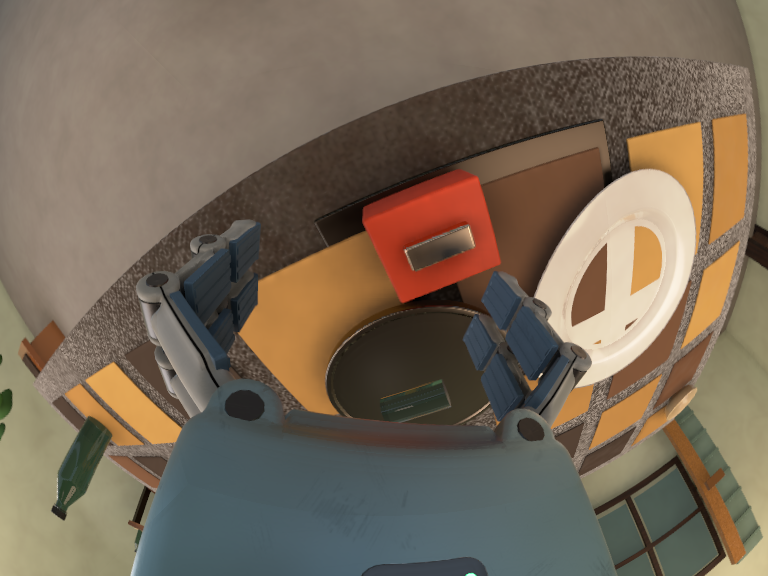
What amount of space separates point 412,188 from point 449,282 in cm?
6.3

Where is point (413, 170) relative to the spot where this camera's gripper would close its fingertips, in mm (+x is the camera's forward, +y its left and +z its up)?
(30, -25, 76)

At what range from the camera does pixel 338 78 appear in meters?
0.72

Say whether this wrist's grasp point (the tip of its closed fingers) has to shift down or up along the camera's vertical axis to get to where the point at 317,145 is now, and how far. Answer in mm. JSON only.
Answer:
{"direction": "up", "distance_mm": 90}

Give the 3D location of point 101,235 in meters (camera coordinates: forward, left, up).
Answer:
(0.878, 1.317, 0.245)

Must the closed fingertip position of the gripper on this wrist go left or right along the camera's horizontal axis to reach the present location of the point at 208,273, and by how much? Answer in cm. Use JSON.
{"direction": "left", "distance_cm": 5.3}

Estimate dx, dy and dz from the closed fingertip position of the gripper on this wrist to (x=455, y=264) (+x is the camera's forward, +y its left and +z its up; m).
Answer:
(0.023, -0.049, 0.014)

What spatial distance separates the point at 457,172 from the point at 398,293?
0.09 m

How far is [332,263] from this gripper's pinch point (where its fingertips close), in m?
0.07

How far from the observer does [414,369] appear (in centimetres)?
23.6

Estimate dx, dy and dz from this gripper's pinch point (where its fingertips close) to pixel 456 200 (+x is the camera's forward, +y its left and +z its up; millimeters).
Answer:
(4, -46, 48)

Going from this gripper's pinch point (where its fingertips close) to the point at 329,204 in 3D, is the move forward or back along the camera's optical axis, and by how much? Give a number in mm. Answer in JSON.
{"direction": "forward", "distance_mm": 38}

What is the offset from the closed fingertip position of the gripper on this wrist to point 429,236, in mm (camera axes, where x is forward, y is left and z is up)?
(9, -31, 28)

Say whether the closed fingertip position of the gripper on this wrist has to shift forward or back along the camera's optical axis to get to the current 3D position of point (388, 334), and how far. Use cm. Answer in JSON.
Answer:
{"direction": "forward", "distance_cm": 6.6}

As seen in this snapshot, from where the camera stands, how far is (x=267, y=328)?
0.753ft

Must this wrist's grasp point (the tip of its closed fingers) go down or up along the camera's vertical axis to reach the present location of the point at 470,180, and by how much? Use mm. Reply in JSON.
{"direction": "up", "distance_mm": 58}

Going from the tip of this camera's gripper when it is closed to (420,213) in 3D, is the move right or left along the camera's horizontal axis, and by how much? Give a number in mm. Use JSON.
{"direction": "right", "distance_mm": 26}

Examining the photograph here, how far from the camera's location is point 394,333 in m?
0.21

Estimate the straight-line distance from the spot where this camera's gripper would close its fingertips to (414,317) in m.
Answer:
0.07

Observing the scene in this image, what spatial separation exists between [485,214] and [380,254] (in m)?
0.07
